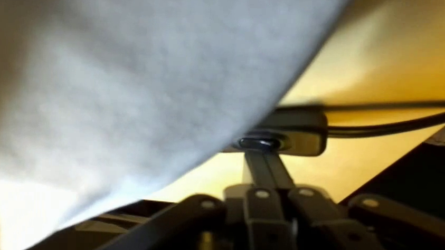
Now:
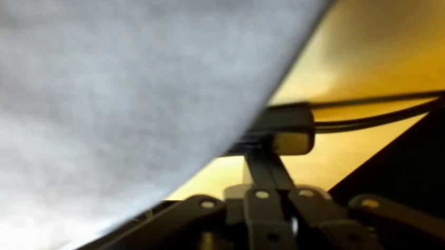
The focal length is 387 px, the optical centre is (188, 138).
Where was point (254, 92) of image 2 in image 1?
[289, 67]
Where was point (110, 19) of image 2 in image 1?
out of view
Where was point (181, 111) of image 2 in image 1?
[229, 76]
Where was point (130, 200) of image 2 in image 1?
[172, 154]
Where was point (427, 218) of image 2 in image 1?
on the gripper
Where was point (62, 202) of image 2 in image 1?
[120, 146]
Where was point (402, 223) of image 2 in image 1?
on the gripper
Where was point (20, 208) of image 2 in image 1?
[87, 146]
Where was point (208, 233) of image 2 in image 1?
on the gripper
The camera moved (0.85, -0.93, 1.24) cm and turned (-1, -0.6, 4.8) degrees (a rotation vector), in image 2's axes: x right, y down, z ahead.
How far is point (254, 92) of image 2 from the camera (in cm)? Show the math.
Match in image 1: (289, 67)
Lens distortion: small
Without the rotation = (289, 67) rotated by (1, 0.6, -4.8) degrees = (287, 51)
Shift in y = 51 - 92 = -41 px
Pixels from centre = 51 - 138 = -87 px
Depth = (focal length * move down - pixels from centre * move ahead) / shift = (387 * (-0.93) - (-87) * 1.24) / (-41) = (-359.91 - (-107.88)) / (-41) = -252.03 / (-41) = 6.1 cm
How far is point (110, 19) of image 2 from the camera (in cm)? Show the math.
Match in image 1: out of view, so can't triangulate
Depth: about 4.7 cm
